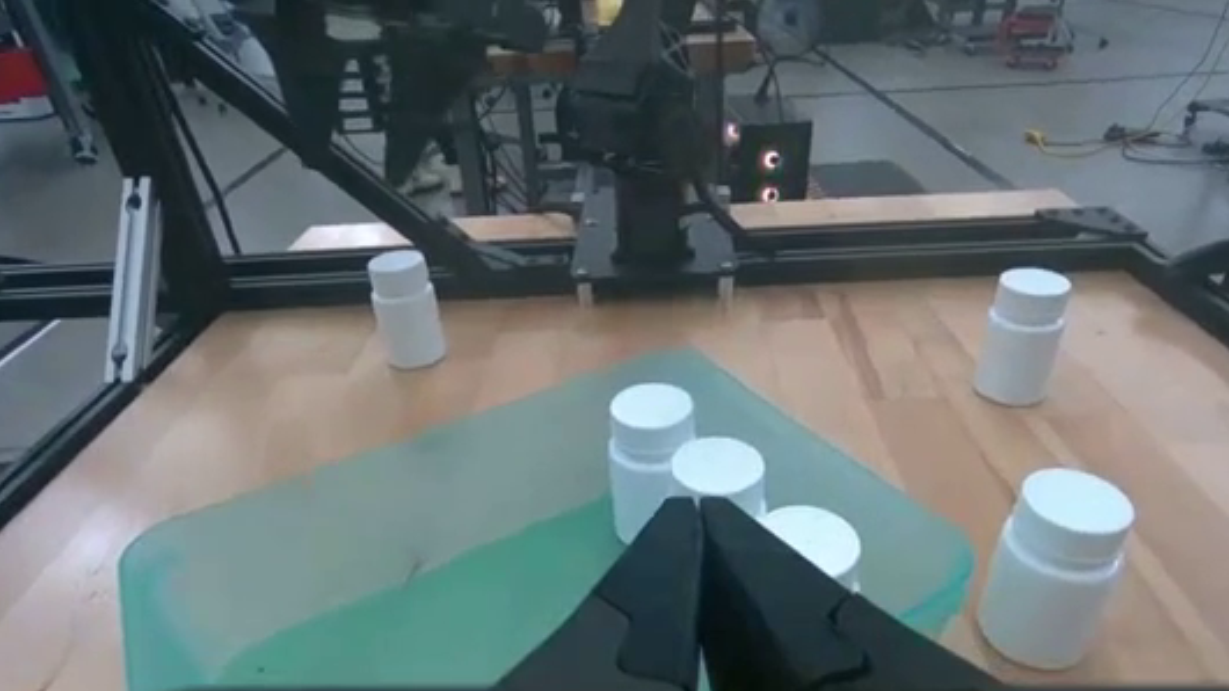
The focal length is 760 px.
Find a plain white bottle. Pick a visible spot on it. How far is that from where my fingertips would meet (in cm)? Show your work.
Where the fingertips would meet: at (706, 546), depth ≈ 10.9 cm
Plain white bottle: at (1060, 546), depth ≈ 26.2 cm
Forward = object depth − fingertip depth = 26.2 − 10.9 = 15.3 cm
Right of the fingertips ≈ 13.8 cm
Down from the fingertips ≈ 2.6 cm
Distance = √(forward² + right² + down²) = √(15.3² + 13.8² + 2.6²) = 20.8 cm
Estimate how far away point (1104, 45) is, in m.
4.184
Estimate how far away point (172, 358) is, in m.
0.550
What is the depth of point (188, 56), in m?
0.505
